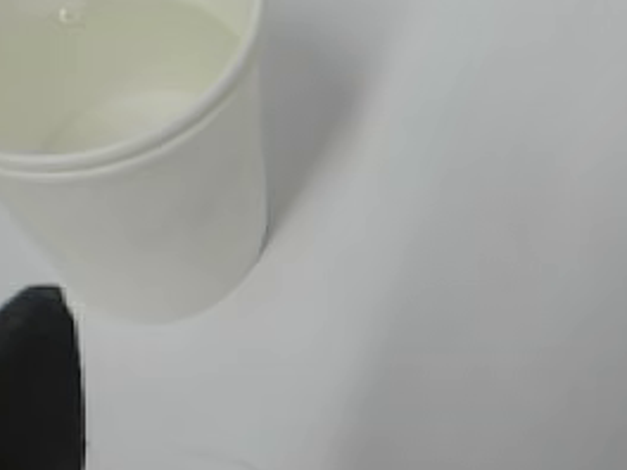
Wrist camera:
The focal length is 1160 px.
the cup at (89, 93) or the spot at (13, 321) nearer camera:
the spot at (13, 321)
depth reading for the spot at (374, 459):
26.8 centimetres
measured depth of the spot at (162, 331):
29.0 centimetres
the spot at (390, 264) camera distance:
29.2 centimetres
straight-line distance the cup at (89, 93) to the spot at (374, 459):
12.3 centimetres
